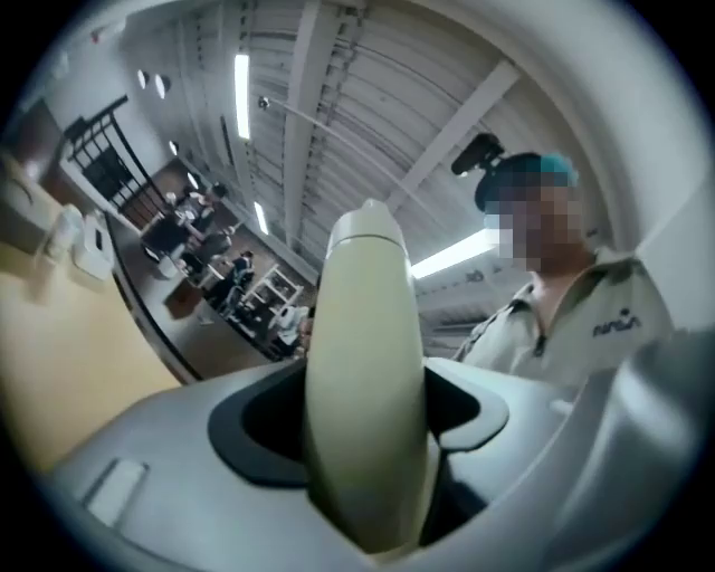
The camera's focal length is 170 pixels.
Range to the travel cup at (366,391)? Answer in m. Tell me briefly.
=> That's 0.06 meters.
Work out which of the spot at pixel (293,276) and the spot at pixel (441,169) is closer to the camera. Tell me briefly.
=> The spot at pixel (441,169) sits closer.
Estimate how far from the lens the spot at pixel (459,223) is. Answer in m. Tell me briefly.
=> The camera is 1.75 meters from the spot at pixel (459,223).
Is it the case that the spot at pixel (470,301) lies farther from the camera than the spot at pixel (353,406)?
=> yes
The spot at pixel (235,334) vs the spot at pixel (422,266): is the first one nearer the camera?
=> yes
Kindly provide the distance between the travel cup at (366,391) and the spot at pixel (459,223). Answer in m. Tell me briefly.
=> Looks like 2.17 meters.
